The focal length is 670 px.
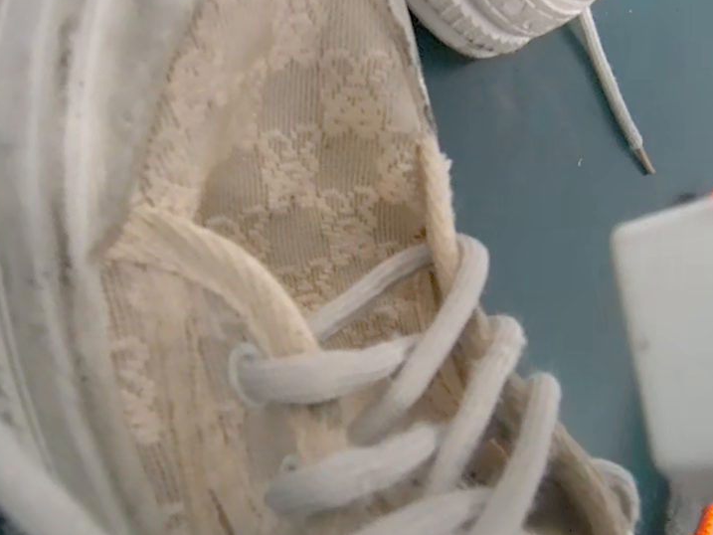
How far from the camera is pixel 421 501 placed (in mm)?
92

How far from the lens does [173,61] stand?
0.11m

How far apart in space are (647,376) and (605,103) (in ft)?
0.76

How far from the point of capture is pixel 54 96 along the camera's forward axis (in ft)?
0.33

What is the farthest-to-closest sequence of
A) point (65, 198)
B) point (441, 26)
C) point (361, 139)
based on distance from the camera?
point (441, 26) > point (361, 139) > point (65, 198)

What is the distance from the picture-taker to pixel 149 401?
100 millimetres

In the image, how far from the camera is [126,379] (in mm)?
99

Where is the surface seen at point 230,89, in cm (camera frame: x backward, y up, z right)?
(-11.8, 2.8, -2.2)

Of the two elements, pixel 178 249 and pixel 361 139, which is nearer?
pixel 178 249

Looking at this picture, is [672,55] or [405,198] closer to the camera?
[405,198]

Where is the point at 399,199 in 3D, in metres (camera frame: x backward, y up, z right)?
(-0.130, 0.012, 0.008)

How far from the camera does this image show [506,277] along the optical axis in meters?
0.23

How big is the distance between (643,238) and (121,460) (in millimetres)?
77

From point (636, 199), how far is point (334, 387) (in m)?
0.24

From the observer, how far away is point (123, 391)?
99mm

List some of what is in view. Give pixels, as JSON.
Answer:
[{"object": "laces", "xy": [377, 474]}]

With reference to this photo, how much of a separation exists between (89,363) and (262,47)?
0.197 ft

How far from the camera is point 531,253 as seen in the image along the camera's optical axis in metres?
0.24
